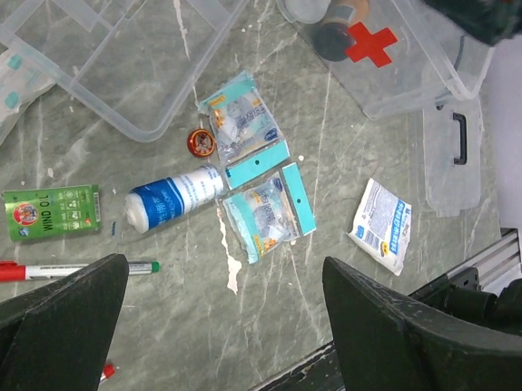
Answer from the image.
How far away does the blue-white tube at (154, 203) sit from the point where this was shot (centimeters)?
27.6 cm

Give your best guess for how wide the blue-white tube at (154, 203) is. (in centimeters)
3.2 cm

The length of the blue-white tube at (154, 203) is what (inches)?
3.3 in

